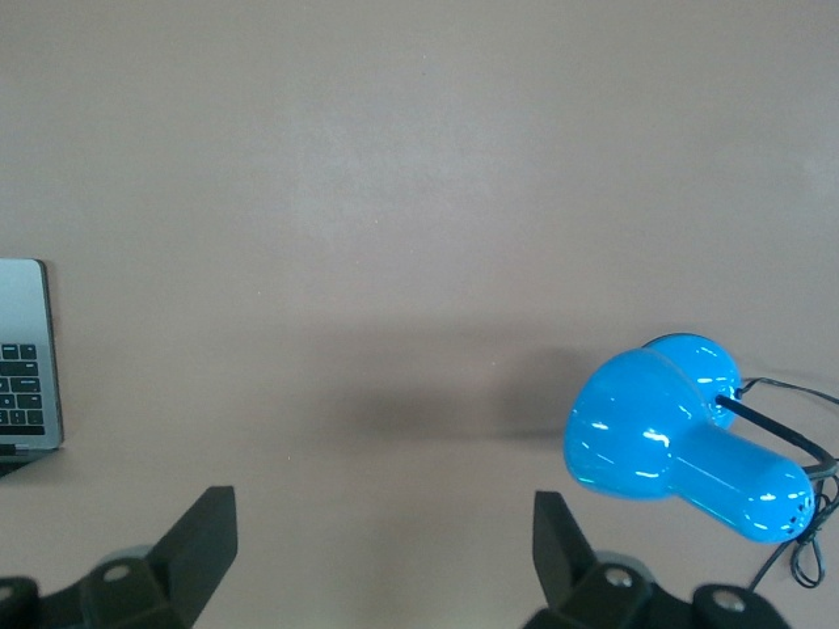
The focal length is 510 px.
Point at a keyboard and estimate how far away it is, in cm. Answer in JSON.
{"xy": [21, 405], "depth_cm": 55.2}
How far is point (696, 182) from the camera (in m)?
0.545
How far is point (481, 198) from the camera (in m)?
0.541
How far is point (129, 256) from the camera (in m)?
0.541
